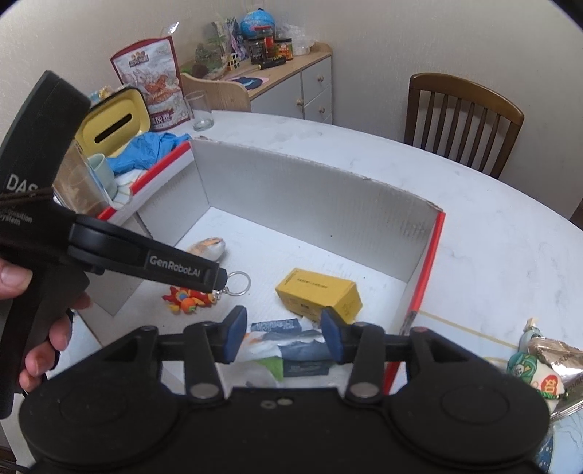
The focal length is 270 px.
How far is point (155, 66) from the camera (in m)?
0.44
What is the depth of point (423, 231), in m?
0.21
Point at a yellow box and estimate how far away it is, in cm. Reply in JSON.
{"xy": [321, 296], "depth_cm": 21.6}
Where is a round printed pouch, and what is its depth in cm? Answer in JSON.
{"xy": [207, 245], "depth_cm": 28.7}
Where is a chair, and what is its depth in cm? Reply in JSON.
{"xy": [466, 92], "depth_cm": 67.4}
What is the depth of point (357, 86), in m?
0.94
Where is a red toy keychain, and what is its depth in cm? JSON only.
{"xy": [187, 298], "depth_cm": 26.6}
